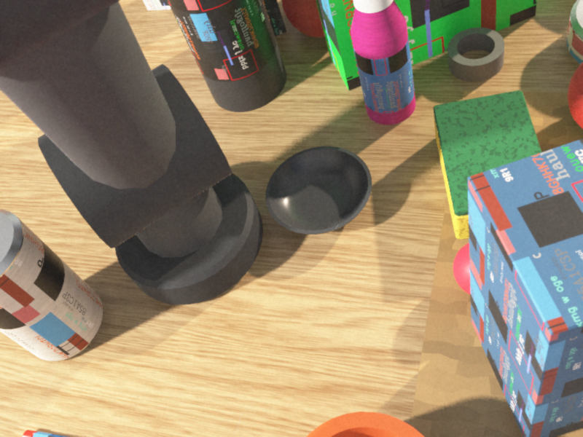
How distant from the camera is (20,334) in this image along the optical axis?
0.461 meters

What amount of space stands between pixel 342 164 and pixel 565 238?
26.9cm

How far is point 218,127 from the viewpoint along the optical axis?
609 millimetres

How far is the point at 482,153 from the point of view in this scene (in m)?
0.475

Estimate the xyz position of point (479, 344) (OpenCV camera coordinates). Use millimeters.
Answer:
(127, 85, 435)

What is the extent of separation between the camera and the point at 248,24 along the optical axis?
1.777 ft

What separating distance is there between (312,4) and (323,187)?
18.0cm

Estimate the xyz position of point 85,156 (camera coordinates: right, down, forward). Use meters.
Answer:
(-0.112, -0.034, 0.352)

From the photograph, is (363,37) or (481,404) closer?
(481,404)

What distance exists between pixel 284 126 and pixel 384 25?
145 mm

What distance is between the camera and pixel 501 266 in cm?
30.5

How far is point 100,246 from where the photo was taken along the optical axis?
0.562 meters

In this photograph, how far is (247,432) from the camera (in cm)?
43.9

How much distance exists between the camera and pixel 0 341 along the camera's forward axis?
531 millimetres

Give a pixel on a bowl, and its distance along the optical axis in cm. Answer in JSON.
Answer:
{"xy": [318, 190], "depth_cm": 53.4}

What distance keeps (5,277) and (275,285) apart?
191 mm

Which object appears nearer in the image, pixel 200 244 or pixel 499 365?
pixel 499 365

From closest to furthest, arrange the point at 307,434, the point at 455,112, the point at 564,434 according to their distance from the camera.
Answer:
the point at 564,434
the point at 307,434
the point at 455,112
